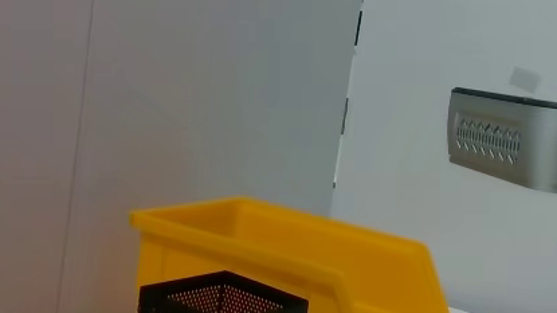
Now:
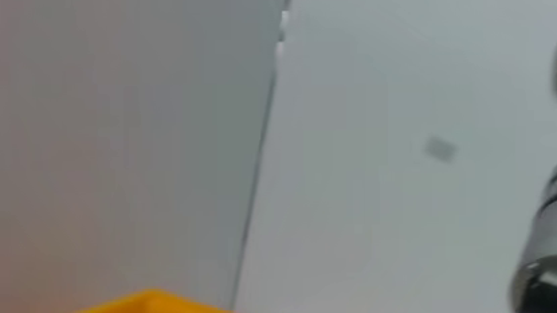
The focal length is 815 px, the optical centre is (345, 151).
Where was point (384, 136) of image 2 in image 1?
[467, 67]
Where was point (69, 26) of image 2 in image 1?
out of view
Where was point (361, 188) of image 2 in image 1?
[445, 119]
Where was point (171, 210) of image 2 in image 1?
[261, 132]
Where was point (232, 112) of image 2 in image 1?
[319, 45]
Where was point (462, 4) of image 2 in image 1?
out of view
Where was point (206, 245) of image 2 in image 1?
[296, 171]
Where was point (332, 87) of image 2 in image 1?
[415, 22]
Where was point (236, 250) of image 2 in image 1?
[327, 181]
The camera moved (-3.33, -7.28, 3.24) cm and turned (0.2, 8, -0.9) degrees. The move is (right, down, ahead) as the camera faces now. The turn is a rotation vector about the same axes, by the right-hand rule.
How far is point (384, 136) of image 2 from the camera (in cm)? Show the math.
In image 1: (467, 67)
Lens distortion: small
Without the rotation = (467, 67) rotated by (-0.2, -8, 0.9) degrees = (354, 72)
Disparity in y = 72 - 136 = -64 px
Pixels from centre = 72 - 151 = -79 px
Depth = (focal length * move down - pixels from centre * move ahead) / disparity = (815 * (-7.28) - (-79) * 3.24) / (-64) = (-5933.2 - (-255.96)) / (-64) = -5677.24 / (-64) = 88.7 cm
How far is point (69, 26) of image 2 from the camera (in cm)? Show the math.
In image 1: out of view, so can't triangulate
Estimated depth: about 57.9 cm
